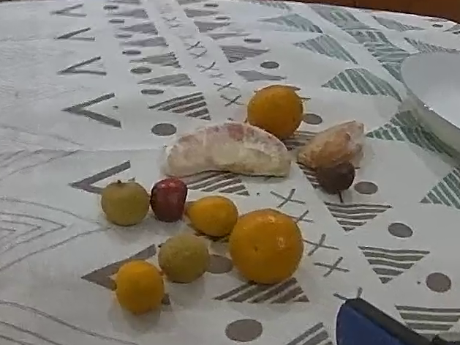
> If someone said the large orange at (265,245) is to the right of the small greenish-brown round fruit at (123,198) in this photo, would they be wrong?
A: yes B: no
B
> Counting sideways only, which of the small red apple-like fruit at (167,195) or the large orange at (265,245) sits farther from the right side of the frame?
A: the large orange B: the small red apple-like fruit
B
